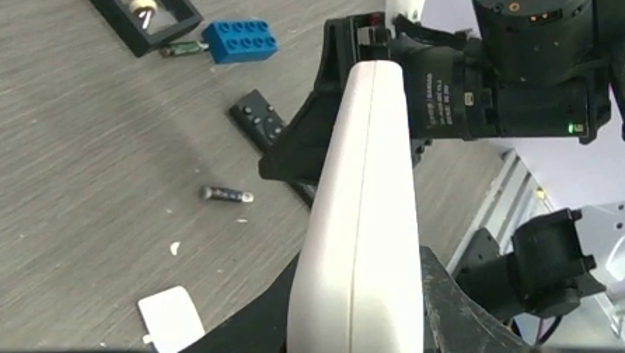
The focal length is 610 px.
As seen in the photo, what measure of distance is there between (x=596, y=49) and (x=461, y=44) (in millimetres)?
79

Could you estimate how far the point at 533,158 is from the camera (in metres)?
0.856

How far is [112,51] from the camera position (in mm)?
467

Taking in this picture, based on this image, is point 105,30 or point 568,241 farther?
point 568,241

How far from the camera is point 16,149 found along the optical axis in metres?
0.386

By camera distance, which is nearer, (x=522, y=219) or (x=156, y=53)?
(x=156, y=53)

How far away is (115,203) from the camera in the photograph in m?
0.414

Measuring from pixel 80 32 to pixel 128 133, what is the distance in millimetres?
83

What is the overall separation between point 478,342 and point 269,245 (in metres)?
0.412

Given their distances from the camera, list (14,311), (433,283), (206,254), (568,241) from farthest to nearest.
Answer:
(568,241)
(206,254)
(14,311)
(433,283)

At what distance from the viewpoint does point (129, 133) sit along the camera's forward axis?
445mm

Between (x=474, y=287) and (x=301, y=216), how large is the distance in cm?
20.6

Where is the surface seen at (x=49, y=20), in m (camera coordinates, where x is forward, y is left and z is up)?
(0.441, 0.181, 0.109)

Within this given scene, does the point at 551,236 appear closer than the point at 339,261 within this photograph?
No

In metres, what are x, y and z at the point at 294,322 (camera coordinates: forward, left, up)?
(0.073, 0.002, -0.018)

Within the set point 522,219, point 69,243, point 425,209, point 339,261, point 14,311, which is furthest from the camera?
point 522,219

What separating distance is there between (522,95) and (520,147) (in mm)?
579

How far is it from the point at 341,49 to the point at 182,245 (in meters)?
0.188

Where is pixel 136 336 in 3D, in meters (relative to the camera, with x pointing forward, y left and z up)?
(0.385, 0.107, -0.099)

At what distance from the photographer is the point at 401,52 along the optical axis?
1.115 ft

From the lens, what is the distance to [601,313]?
30.66 inches

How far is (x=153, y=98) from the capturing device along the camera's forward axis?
47.2 cm

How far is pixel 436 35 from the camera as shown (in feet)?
1.127
